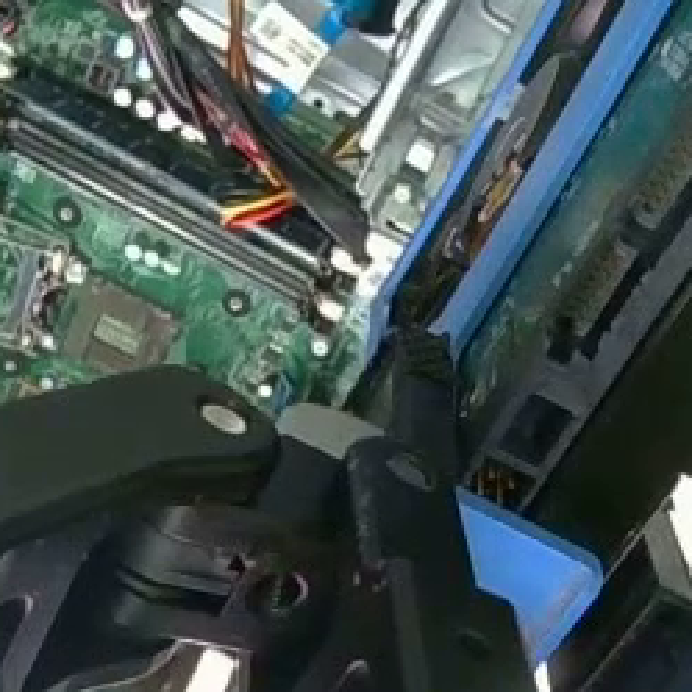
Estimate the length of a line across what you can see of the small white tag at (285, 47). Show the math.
True size ~ 2.4 cm
Edges: (253, 22), (311, 69)
Size in pixels = sqrt((311 - 253)**2 + (69 - 22)**2) = 75 px
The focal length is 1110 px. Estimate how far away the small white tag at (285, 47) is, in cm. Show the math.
Distance from the camera = focal length * true size / size in pixels = 1110 * 2.4 / 75 = 35.5 cm
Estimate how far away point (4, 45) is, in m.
0.41
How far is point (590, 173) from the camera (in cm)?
12.5
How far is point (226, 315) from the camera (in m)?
0.46
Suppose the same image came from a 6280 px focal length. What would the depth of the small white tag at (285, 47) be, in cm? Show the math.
Distance from the camera = focal length * true size / size in pixels = 6280 * 2.4 / 75 = 201.0 cm
